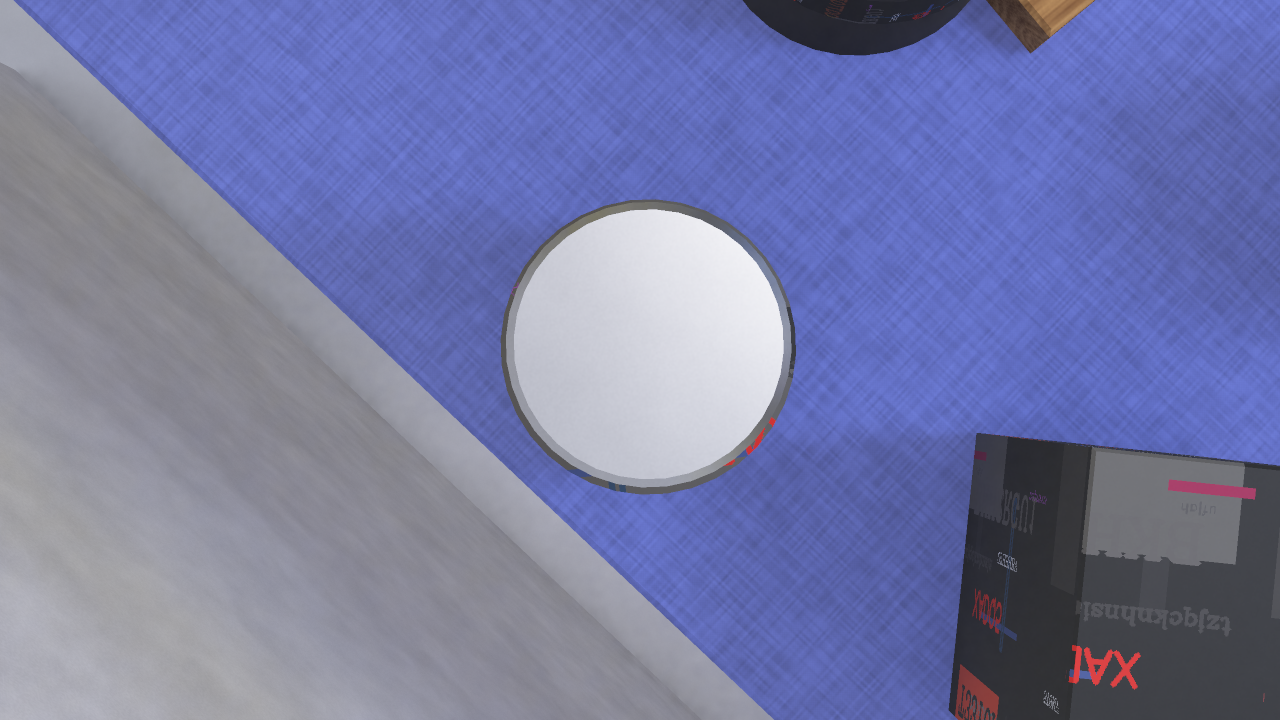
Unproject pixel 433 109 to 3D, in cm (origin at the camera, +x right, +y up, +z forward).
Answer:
(-6.3, 7.6, 46.2)

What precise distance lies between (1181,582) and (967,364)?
13.1 centimetres

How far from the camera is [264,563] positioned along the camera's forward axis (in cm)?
61.8

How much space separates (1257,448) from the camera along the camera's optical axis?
0.459m

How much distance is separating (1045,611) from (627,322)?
0.122 metres

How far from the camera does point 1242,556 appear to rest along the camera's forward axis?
34.0 centimetres

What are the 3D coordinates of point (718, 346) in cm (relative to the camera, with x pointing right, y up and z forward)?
(1.8, 0.3, 35.0)

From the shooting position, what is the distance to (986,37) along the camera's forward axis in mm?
462

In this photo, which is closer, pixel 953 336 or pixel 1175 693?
pixel 1175 693

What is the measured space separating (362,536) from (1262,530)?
0.542 m

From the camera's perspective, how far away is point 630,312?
351mm

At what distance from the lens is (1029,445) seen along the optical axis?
0.395 m

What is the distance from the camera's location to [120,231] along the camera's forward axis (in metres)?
0.983

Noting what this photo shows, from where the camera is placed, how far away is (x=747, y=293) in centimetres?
35.1

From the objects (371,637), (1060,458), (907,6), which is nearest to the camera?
(1060,458)

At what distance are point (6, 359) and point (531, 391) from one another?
31.1cm

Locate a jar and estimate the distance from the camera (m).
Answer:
(648,346), 0.351 m

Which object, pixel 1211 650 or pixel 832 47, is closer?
pixel 1211 650
